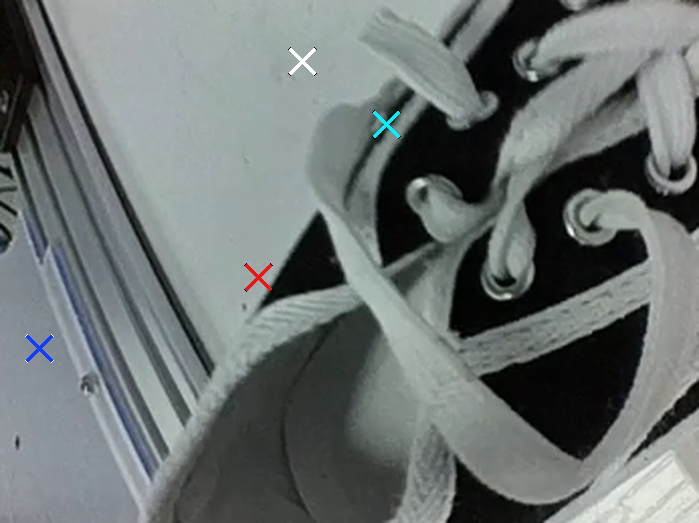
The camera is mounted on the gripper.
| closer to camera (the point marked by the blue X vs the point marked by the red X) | the point marked by the red X |
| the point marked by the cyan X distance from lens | 11 cm |
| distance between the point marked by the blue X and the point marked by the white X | 27 cm |
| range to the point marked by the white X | 23 cm |
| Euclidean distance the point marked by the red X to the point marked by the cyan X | 15 cm |
